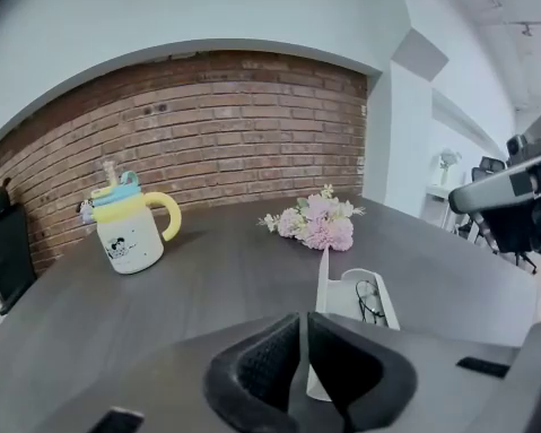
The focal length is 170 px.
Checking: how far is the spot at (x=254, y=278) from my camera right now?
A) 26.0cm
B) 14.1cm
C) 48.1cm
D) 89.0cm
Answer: A
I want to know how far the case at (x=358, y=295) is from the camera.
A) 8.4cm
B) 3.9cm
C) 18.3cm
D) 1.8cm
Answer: C
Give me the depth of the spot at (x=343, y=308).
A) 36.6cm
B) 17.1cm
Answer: B
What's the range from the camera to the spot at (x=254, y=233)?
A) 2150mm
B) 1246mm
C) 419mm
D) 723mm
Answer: C
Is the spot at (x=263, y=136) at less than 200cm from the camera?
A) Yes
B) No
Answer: A
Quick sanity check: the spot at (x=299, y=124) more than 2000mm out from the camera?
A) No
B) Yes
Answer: A
